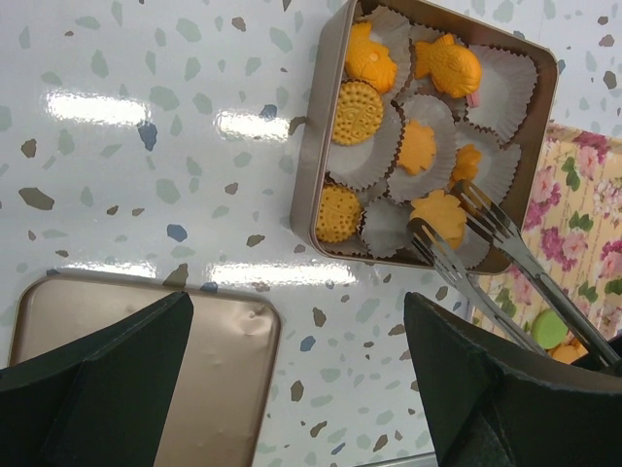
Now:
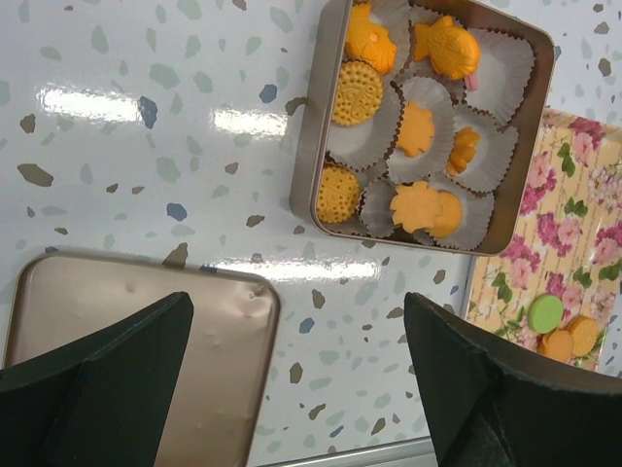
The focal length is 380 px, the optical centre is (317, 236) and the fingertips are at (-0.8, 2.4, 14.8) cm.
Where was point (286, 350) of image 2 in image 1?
[287, 368]
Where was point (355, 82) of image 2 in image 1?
[355, 102]
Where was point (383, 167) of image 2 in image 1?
[384, 186]
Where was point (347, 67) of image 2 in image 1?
[347, 88]
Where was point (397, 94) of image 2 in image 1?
[398, 113]
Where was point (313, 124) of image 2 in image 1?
[313, 142]
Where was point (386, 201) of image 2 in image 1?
[387, 220]
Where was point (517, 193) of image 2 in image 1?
[520, 208]
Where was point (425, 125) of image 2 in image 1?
[426, 143]
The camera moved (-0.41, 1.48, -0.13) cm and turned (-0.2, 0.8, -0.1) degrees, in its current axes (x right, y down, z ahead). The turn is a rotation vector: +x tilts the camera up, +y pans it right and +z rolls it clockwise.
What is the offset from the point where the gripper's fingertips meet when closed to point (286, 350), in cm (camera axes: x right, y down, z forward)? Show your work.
Same point in image 1: (287, 368)
Lens distortion: small
Corrected for the turn = (287, 368) rotated by (0.2, -0.8, 0.1) degrees = (281, 367)
Parallax in y = 367 − 350 = 17 px
Pixels from centre = 367 − 236 = 131 px
Depth = (focal length × move down − pixels from centre × move ahead) / parallax = (380 × 1.48 − 131 × (-0.13)) / 17 = (562.4 − (-17.03)) / 17 = 579.43 / 17 = 34.1 cm
Right of the camera = (x − centre x) × depth / focal length = (286 − 317) × 34.1 / 380 = -2.8 cm
Down from the camera = (y − centre y) × depth / focal length = (350 − 236) × 34.1 / 380 = 10.2 cm
Offset = (right, down, depth) − fingertips = (-2.8, 10.2, 34.1) − (-0.8, 2.4, 14.8) = (-2.0, 7.8, 19.3) cm
Between the fingers? no
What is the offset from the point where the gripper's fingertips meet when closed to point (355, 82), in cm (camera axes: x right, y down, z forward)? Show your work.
Same point in image 1: (355, 102)
Lens distortion: small
Corrected for the turn = (355, 102) rotated by (0.2, -0.8, 0.1) degrees = (350, 101)
Parallax in y = 101 − 82 = 19 px
Pixels from centre = 101 − 236 = -135 px
Depth = (focal length × move down − pixels from centre × move ahead) / parallax = (380 × 1.48 − (-135) × (-0.13)) / 19 = (562.4 − 17.55) / 19 = 544.85 / 19 = 28.7 cm
Right of the camera = (x − centre x) × depth / focal length = (355 − 317) × 28.7 / 380 = 2.9 cm
Down from the camera = (y − centre y) × depth / focal length = (82 − 236) × 28.7 / 380 = -11.6 cm
Offset = (right, down, depth) − fingertips = (2.9, -11.6, 28.7) − (-0.8, 2.4, 14.8) = (3.7, -14.0, 13.9) cm
Between the fingers? no
